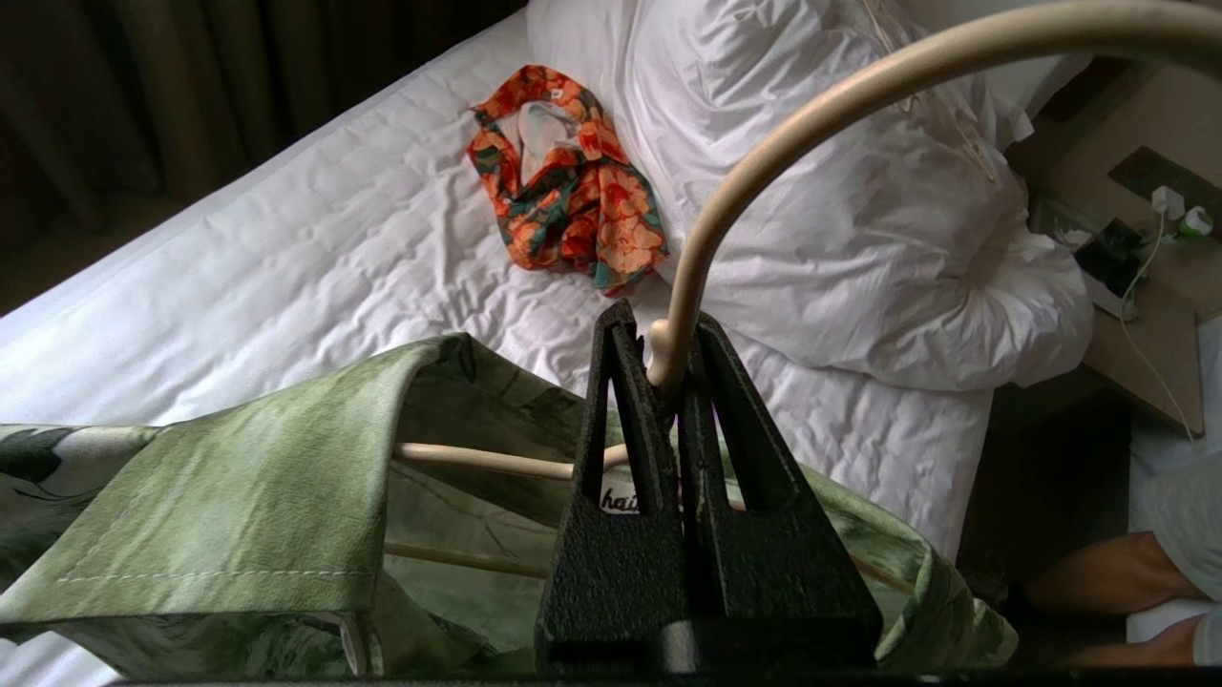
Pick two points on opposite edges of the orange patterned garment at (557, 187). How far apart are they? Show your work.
Actual size ≈ 22.2 cm
Edges: (499, 222), (621, 150)
Size in pixels = √((621 - 499)² + (222 - 150)²) = 142 px
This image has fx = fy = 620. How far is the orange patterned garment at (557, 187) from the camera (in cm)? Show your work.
Distance from the camera = focal length · actual size / size in pixels = 620 · 22.2 / 142 = 96.9 cm
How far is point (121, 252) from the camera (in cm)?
78.3
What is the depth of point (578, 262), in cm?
92.9
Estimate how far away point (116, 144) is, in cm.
140.6
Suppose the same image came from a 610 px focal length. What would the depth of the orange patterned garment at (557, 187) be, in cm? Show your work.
Distance from the camera = focal length · actual size / size in pixels = 610 · 22.2 / 142 = 95.4 cm
